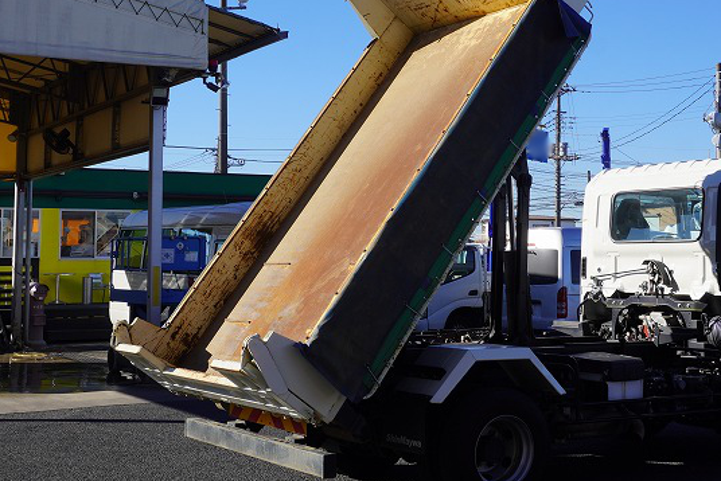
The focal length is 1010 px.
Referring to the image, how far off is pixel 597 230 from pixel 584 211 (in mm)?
387

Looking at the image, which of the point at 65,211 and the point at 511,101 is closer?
the point at 511,101

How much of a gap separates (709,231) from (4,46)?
8.52 meters

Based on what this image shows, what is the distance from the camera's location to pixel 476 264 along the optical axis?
17131 mm

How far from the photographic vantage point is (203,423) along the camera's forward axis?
294 inches

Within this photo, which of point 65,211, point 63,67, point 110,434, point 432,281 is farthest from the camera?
point 65,211

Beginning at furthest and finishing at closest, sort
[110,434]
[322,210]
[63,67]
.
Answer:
1. [63,67]
2. [110,434]
3. [322,210]

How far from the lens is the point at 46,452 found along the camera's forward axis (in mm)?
9108

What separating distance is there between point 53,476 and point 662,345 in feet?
17.1

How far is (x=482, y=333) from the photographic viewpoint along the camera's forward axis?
871cm

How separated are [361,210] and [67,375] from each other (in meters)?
9.56

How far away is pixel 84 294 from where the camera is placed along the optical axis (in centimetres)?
2599

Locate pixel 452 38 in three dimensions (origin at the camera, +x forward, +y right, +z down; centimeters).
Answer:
(775, 71, -157)

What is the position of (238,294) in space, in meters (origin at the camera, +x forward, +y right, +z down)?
(7.80, -0.94, 0.42)

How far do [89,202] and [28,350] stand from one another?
30.1 feet

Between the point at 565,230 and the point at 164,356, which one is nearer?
the point at 164,356

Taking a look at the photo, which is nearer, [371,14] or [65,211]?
[371,14]

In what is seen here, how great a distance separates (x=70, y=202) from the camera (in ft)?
89.9

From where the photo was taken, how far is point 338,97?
316 inches

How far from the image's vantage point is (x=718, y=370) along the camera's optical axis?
8483mm

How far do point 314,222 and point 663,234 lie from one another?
11.6 feet

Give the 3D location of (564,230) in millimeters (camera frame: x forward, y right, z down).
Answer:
(19600, 3989, -197)

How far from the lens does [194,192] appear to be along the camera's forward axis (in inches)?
1184
